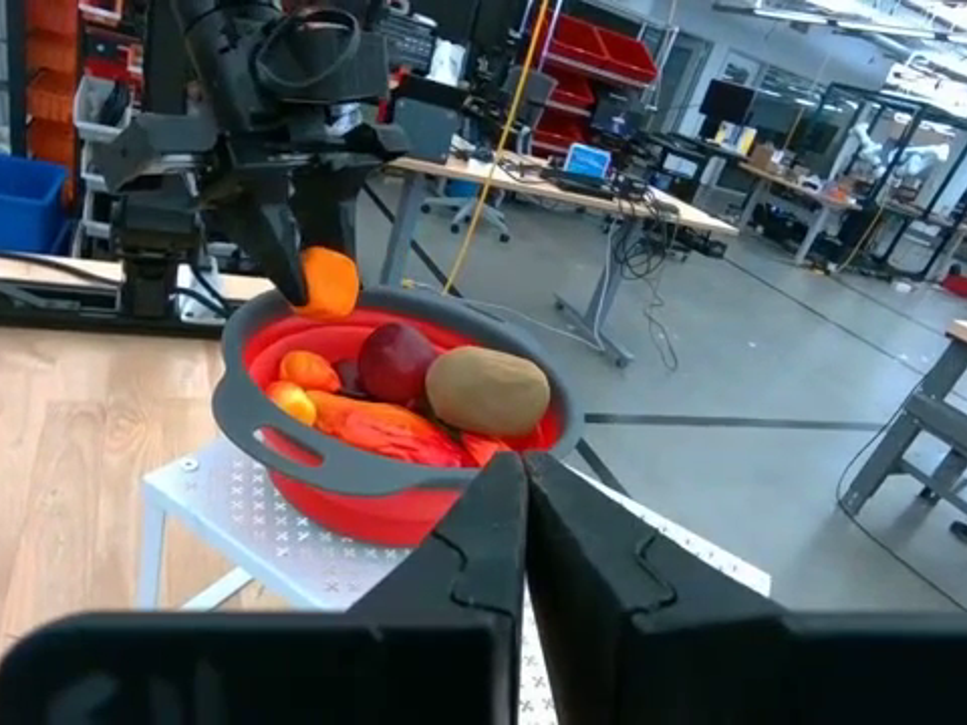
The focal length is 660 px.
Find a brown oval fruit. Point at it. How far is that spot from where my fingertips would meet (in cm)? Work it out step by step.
Where the fingertips would meet: pixel (517, 479), depth ≈ 10.9 cm
Brown oval fruit: pixel (484, 385), depth ≈ 35.4 cm
Forward = object depth − fingertip depth = 35.4 − 10.9 = 24.5 cm
Right of the fingertips ≈ 0.6 cm
Down from the fingertips ≈ -0.9 cm
Distance = √(forward² + right² + down²) = √(24.5² + 0.6² + (-0.9)²) = 24.5 cm
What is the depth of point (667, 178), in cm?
522.4
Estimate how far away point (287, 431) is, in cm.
27.5
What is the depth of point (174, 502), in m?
0.34
